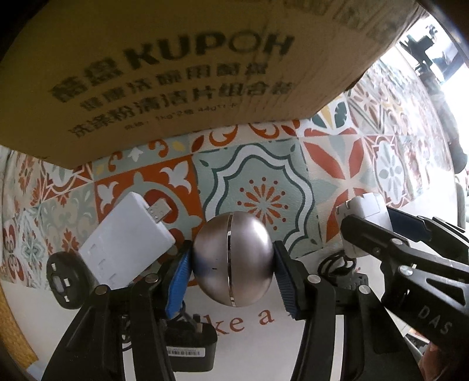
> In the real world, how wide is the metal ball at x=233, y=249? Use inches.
about 2 in
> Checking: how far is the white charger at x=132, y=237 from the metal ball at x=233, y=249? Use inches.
about 3 in
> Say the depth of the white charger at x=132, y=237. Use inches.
about 4 in
